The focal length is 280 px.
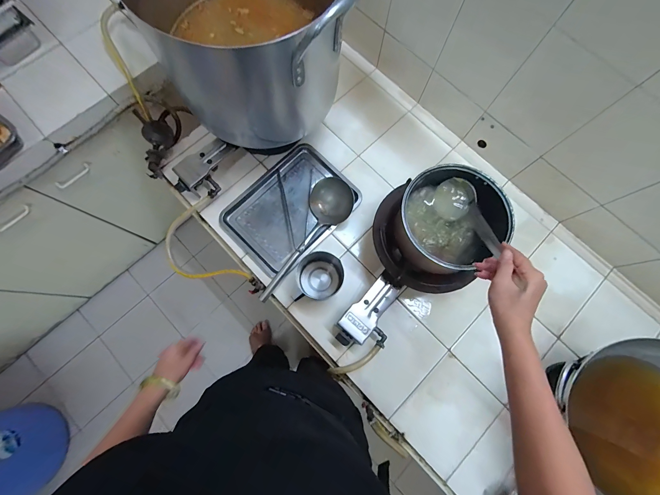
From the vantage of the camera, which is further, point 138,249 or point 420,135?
point 138,249

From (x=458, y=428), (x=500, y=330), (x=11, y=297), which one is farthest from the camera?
(x=11, y=297)

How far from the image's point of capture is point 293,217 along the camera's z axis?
864 mm

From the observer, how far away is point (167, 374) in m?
0.547

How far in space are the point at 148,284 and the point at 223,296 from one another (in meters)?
0.393

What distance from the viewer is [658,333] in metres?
0.807

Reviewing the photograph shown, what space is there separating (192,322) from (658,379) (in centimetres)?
162.0

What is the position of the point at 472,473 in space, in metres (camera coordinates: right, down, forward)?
(0.361, 0.576, 0.718)

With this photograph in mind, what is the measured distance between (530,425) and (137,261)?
167.8cm

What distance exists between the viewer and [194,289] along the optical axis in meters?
1.449

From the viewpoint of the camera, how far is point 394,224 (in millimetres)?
741

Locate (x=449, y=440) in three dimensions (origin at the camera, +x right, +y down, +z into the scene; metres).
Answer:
(0.312, 0.507, 0.741)

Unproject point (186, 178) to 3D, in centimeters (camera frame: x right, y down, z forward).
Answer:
(-40.6, -19.5, 80.0)

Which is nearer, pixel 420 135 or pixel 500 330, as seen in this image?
pixel 500 330

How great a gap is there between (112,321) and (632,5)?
6.639 ft

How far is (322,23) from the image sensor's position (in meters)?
0.432

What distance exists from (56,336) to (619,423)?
212.2 centimetres

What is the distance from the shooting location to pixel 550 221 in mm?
875

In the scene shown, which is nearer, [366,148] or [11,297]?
[366,148]

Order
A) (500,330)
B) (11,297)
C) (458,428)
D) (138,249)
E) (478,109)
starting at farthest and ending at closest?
(138,249), (11,297), (478,109), (458,428), (500,330)

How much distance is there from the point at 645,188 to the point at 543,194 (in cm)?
22.2

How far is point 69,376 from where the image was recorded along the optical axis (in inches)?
53.74

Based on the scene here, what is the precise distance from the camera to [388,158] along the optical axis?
92.9 cm
